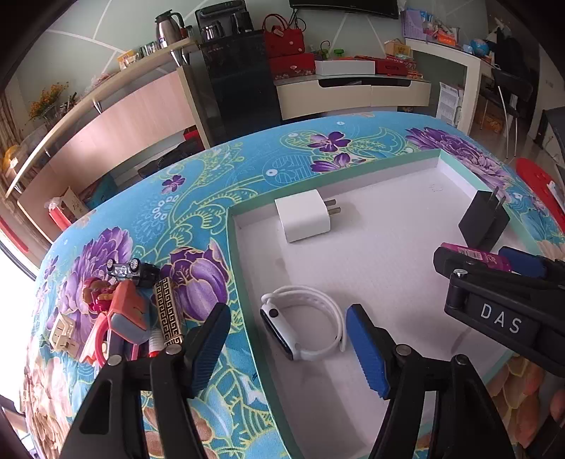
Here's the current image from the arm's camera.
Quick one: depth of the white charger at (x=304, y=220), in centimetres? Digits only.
18.2
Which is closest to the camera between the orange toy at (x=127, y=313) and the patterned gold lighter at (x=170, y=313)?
orange toy
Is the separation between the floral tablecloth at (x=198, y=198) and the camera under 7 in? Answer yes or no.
no
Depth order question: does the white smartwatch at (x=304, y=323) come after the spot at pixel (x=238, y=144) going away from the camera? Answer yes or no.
no
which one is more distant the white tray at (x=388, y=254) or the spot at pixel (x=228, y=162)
spot at pixel (x=228, y=162)
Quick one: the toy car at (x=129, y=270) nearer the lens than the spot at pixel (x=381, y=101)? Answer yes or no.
yes
